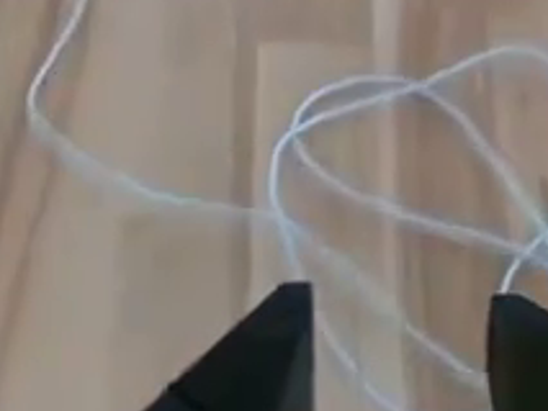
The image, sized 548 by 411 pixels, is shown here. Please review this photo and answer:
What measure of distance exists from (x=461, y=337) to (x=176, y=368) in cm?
9.0

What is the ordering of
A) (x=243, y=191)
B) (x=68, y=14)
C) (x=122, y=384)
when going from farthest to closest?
(x=68, y=14) → (x=243, y=191) → (x=122, y=384)

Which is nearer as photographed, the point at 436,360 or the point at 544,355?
the point at 544,355

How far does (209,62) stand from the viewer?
0.304m

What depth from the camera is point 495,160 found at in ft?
0.950

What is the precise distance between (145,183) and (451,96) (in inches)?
4.48

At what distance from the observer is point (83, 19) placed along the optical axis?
0.311m

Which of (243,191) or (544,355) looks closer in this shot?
(544,355)

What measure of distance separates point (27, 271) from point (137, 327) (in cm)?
4.1

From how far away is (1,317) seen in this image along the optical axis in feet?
0.869

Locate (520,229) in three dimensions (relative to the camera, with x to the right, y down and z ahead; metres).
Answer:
(0.084, 0.008, 0.279)

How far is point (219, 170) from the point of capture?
0.939 feet

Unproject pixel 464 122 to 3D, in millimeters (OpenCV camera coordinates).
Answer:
(69, -30, 296)

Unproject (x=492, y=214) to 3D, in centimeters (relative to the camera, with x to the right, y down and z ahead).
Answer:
(7.5, 0.3, 28.1)

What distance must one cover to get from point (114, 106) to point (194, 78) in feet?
0.098

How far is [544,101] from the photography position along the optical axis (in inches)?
11.80

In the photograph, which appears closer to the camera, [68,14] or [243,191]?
[243,191]

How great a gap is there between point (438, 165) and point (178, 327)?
104 mm

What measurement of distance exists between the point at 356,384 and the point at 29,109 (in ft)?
0.481

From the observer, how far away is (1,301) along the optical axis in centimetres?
26.7

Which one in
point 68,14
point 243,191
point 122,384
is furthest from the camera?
point 68,14

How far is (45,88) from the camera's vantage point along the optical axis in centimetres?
29.9

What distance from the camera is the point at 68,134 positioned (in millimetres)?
291
